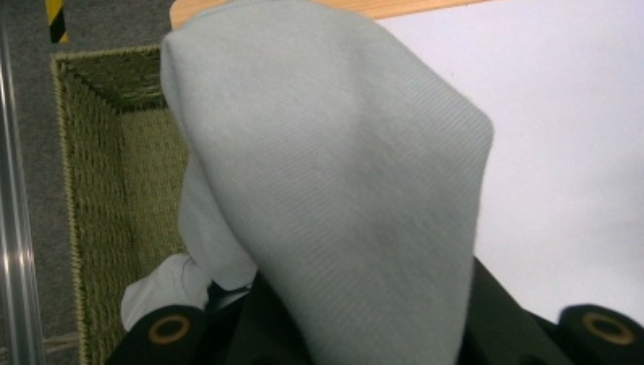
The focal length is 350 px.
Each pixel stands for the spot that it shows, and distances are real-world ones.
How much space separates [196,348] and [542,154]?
51.1 cm

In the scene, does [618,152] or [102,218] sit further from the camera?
[618,152]

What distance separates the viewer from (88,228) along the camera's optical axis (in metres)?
0.32

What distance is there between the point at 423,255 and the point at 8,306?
1386mm

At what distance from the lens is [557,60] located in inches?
19.04

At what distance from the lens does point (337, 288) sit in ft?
0.20

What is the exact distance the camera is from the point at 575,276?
1.443 feet

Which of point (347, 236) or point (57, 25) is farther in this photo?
point (57, 25)

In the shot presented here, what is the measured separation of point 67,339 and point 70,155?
104.5 cm

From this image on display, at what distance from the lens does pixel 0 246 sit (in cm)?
103.6

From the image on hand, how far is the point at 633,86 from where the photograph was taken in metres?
0.49

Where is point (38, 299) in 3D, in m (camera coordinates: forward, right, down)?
(1.042, -0.868, 0.358)

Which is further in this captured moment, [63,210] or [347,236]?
[63,210]

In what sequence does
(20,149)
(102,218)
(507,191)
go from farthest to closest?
(20,149) → (507,191) → (102,218)

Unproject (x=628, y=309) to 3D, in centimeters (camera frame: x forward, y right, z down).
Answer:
(43.9, 37.8, 15.7)

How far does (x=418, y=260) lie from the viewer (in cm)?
6.2

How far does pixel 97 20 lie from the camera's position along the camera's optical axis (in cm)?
115.8

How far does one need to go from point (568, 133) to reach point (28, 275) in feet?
4.57

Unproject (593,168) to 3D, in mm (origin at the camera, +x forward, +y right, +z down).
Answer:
(464, 354, -18)

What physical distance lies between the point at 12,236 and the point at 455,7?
4.376ft

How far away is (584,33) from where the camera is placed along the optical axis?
0.49m

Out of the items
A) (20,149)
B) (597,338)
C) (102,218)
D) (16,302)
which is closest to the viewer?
(597,338)

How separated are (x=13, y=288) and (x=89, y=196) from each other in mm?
1038
